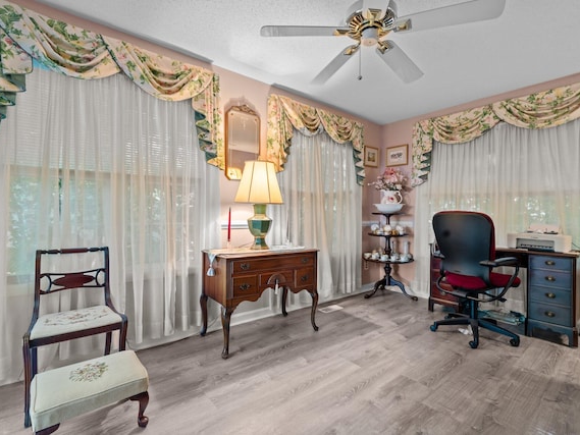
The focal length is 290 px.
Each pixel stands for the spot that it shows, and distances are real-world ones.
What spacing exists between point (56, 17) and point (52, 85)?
1.53 feet

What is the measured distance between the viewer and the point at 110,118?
2.08 meters

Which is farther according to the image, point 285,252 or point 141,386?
point 285,252

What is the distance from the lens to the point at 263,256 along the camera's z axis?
2297 millimetres

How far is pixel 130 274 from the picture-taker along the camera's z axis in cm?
220

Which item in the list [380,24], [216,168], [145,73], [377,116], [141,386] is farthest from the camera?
[377,116]

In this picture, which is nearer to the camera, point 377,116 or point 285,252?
point 285,252

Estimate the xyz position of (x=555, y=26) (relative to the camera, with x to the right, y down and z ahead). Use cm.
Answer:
(184, -132, 200)

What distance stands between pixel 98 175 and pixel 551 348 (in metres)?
3.78

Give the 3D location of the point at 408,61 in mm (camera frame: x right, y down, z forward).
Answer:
(795, -1052, 1934)

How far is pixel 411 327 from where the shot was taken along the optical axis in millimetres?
2750

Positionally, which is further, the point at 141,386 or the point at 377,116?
the point at 377,116

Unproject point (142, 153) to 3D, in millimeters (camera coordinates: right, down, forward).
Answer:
(-1155, -501, 2215)

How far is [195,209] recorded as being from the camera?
249 centimetres

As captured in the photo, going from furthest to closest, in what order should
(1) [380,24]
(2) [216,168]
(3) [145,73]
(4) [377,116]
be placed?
1. (4) [377,116]
2. (2) [216,168]
3. (3) [145,73]
4. (1) [380,24]

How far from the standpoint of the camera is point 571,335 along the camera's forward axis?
2.39m

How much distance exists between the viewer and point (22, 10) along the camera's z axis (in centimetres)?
174

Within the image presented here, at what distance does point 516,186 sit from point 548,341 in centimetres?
152

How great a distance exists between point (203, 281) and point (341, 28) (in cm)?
217

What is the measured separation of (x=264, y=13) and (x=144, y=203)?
161 centimetres

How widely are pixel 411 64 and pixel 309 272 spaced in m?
1.80

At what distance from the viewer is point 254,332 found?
2598 millimetres

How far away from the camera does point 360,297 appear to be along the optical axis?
3695 millimetres
